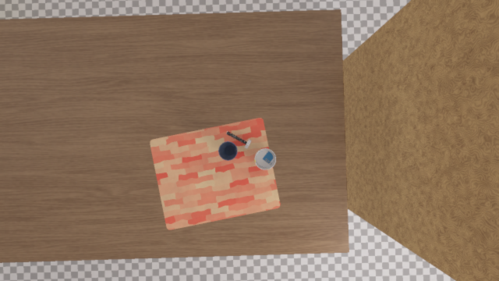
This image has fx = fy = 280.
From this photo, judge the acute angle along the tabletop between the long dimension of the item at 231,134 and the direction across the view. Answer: about 28 deg
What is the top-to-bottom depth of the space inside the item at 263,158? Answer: about 2.1 cm
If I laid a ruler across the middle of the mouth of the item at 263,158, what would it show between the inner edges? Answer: about 5.8 cm
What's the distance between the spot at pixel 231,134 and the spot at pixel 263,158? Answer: about 12.0 cm
